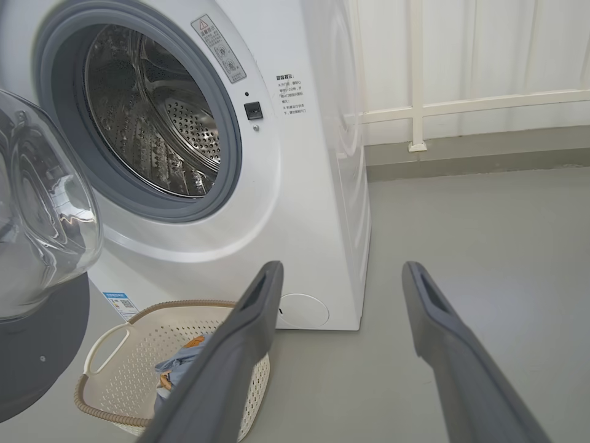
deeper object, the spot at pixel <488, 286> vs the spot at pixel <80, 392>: spot at pixel <488, 286>
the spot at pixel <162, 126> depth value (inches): 25.2
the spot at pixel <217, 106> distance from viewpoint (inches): 16.1
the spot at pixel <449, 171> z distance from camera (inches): 40.0
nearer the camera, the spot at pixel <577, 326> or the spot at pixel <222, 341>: spot at pixel <222, 341>
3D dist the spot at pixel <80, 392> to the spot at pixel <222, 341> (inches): 22.1
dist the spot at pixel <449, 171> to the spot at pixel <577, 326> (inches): 25.8
